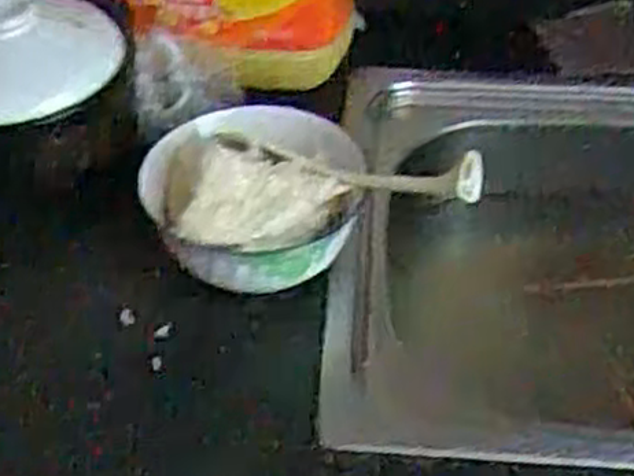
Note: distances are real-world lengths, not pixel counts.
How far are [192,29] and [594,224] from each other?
14.26 inches

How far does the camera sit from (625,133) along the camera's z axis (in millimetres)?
867

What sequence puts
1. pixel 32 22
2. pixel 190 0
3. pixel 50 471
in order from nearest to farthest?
pixel 50 471 → pixel 32 22 → pixel 190 0

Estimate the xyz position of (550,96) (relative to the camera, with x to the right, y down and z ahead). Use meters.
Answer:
(0.191, -0.116, 0.852)

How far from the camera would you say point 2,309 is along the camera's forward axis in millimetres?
678

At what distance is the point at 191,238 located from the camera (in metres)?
0.639

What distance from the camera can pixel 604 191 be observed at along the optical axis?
0.860 m

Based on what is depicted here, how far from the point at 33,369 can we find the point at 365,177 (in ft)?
0.800

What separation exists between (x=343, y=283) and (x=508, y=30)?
0.359 m

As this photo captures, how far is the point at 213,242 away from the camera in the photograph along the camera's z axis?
0.638 meters

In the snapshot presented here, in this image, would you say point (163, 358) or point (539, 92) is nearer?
point (163, 358)

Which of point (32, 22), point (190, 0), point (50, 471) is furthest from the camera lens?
point (190, 0)

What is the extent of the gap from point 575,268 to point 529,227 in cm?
5.5

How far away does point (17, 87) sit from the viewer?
702mm

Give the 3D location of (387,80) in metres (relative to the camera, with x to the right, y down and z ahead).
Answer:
(0.058, -0.129, 0.843)

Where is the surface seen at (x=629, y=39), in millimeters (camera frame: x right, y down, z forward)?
(279, -179, 932)

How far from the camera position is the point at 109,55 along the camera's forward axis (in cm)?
71.2

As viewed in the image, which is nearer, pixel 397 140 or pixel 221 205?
pixel 221 205

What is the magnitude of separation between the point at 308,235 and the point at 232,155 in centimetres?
7.5

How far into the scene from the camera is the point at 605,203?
2.805ft

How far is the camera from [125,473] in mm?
629

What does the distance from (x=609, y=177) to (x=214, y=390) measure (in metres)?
0.395

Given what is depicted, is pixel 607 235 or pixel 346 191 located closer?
pixel 346 191
